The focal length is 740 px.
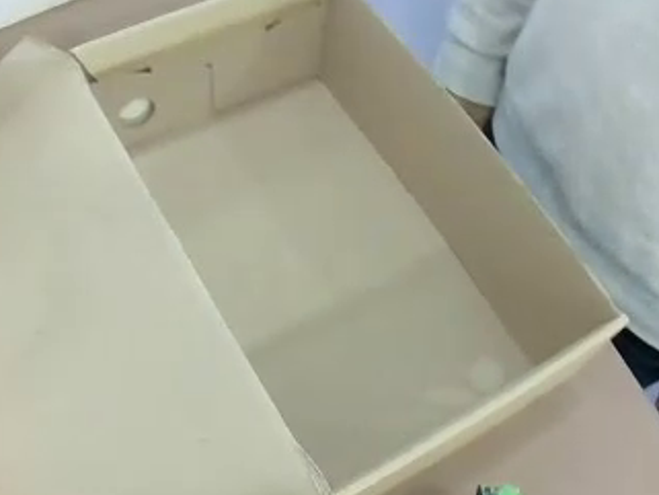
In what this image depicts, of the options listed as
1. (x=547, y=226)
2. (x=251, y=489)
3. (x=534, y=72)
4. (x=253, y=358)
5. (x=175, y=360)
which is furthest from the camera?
(x=534, y=72)

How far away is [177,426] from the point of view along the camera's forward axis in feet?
1.203

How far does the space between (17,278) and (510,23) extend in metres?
0.496

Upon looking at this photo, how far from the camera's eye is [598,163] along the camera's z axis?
60.2cm

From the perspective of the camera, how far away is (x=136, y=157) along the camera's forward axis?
1.863 ft

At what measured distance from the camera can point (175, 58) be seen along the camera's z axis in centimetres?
52.0

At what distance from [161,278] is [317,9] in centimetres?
27.7

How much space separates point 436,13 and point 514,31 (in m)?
1.527

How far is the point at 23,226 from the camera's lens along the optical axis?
44.0 centimetres

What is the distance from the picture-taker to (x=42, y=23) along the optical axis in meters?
0.635

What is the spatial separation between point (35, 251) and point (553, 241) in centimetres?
32.2

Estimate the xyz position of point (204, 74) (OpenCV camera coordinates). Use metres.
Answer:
(-0.093, -0.132, 0.549)

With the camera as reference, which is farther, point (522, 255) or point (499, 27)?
point (499, 27)

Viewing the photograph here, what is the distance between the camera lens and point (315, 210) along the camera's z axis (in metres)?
0.567

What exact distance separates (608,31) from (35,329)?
1.537 ft

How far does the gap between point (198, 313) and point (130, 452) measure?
0.273 feet

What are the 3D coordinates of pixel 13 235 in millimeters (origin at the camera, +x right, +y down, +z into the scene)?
(-200, -9, 443)

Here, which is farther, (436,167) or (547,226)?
(436,167)

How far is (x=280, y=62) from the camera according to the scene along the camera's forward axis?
588 mm

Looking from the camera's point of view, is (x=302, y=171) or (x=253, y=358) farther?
(x=302, y=171)

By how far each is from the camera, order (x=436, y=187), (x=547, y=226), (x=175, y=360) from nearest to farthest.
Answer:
(x=175, y=360) < (x=547, y=226) < (x=436, y=187)

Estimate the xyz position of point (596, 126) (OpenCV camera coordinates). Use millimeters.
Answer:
(223, -100, 587)

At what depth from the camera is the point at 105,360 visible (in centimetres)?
39.4
